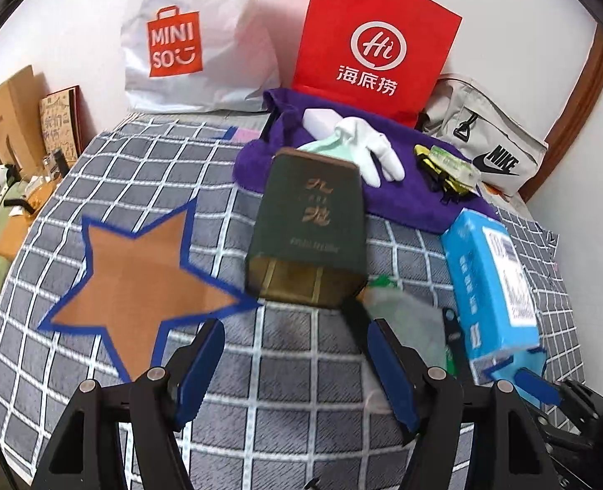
Ranking the spot at (388,201) and the spot at (260,334) by distance from the camera, which comes out farther? spot at (388,201)
Ranking the spot at (174,360) and the spot at (458,373) by distance from the camera, which comes out farther? spot at (458,373)
Ranking the spot at (106,242) and the spot at (221,384) by distance from the camera, which comes out farther? spot at (106,242)
Say the depth of the spot at (364,359). Give it in centimetres. 18.4
Compute the norm of the vector from the spot at (174,360) to the spot at (221,384). Give it in centimetres. 9.2
The spot at (388,201) and the spot at (260,334): distance (centimetres)? 18.2
